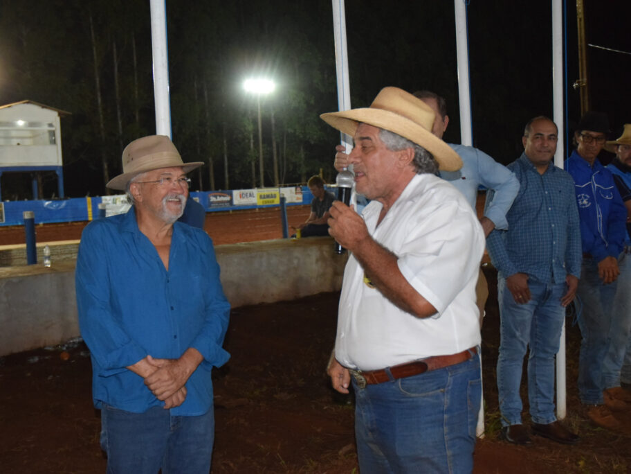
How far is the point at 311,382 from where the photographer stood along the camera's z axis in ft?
19.4

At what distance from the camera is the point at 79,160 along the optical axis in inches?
1673

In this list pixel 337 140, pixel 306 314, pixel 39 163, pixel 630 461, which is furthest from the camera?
pixel 337 140

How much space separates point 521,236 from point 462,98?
1036mm

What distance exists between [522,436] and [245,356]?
3.04 meters

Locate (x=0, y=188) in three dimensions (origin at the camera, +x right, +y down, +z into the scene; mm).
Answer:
(-15627, -2418, 31757)

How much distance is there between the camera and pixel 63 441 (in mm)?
4551

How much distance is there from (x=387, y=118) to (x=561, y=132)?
3.20m

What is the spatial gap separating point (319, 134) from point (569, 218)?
3905cm

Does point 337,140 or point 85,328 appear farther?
point 337,140

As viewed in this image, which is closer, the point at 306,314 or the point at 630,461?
the point at 630,461

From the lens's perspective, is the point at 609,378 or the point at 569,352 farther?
the point at 569,352

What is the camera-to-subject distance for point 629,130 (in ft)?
18.6

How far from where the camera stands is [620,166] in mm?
5585

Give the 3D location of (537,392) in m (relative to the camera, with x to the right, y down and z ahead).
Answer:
(1.57, 1.10, 4.56)

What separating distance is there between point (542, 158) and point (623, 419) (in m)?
2.29

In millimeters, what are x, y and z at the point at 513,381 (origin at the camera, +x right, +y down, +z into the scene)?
(1365, 994, 4442)

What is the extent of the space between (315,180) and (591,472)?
7.77 metres

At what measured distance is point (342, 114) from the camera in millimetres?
2538

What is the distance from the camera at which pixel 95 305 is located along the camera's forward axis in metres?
2.57

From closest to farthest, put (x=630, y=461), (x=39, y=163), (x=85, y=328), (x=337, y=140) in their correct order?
(x=85, y=328) < (x=630, y=461) < (x=39, y=163) < (x=337, y=140)

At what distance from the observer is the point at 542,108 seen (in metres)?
56.0

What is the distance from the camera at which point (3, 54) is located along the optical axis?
37344 millimetres
